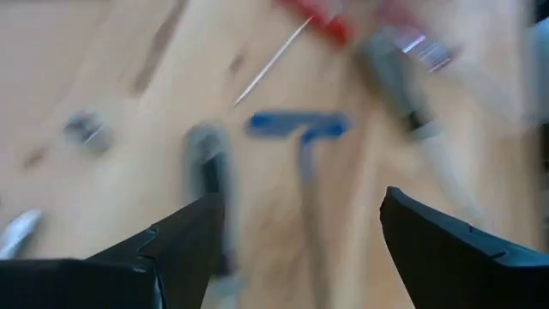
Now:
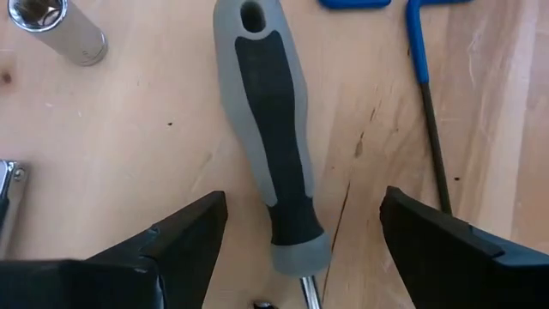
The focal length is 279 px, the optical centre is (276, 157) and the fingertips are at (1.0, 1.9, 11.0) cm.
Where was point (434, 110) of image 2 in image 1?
[313, 202]
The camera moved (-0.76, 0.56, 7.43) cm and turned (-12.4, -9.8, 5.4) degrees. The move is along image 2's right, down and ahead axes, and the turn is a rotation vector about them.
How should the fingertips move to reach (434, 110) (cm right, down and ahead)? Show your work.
Same point in image 1: (313, 202)
Lens distortion: small
Corrected for the turn = (313, 202) rotated by (12.4, 9.8, -5.4) degrees = (364, 136)
Parallax in x = 364 - 434 = -70 px
Pixels from centre = 364 - 276 = 88 px
Depth = (focal length * move right - pixels from centre * move ahead) / parallax = (279 * (-0.76) - 88 * 7.43) / (-70) = (-212.04 - 653.84) / (-70) = -865.88 / (-70) = 12.4 cm
Right of the camera = (x - centre x) * depth / focal length = (434 - 276) * 12.4 / 279 = 7.0 cm
Down from the camera = (y - centre y) * depth / focal length = (110 - 157) * 12.4 / 279 = -2.1 cm
Offset = (right, down, depth) - fingertips = (7.0, -2.1, 12.4) - (1.0, 1.9, 11.0) = (6.0, -4.0, 1.4) cm
Is that point where the fingertips would close? no
